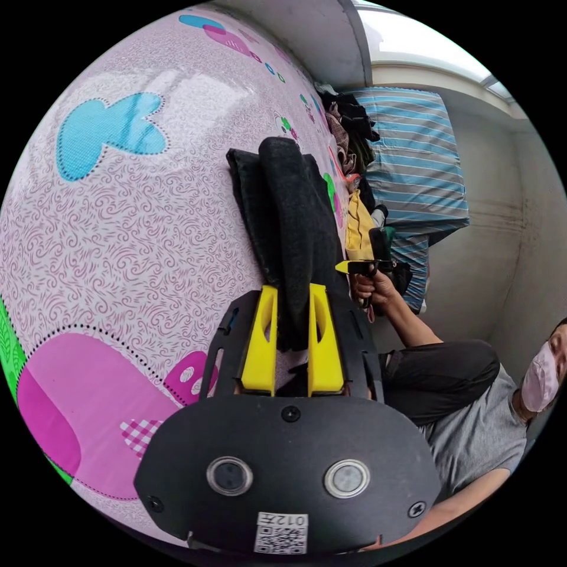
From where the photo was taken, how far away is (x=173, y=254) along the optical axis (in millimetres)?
101

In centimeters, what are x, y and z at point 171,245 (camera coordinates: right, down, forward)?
(-8.1, -3.0, 9.9)

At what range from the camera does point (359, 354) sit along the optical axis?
7.3 cm

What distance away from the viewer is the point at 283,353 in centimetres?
22.0

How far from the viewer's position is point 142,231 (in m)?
0.080

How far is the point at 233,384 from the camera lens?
2.39 inches

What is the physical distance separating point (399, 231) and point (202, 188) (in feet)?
5.415

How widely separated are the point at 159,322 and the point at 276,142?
0.173m

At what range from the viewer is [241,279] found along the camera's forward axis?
15.8cm

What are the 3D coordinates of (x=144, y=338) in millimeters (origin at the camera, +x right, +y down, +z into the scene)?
(-90, 32, 80)

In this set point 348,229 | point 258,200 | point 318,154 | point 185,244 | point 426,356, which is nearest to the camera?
point 185,244

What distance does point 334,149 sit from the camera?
2.160 feet

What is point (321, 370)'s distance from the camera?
6.7 centimetres

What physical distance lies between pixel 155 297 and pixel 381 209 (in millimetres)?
1454

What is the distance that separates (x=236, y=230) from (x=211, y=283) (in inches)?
2.32

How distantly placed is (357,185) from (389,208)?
46.3 centimetres

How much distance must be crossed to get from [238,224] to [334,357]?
0.143 m

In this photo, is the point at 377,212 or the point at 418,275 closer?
the point at 377,212

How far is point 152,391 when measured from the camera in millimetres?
77

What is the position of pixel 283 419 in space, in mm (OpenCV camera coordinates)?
(-1, 44, 46)

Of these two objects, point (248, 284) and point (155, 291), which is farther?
point (248, 284)

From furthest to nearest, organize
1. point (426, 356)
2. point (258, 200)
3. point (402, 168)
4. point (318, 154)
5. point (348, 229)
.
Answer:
point (402, 168) → point (348, 229) → point (318, 154) → point (426, 356) → point (258, 200)

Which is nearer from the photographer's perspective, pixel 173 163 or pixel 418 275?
pixel 173 163
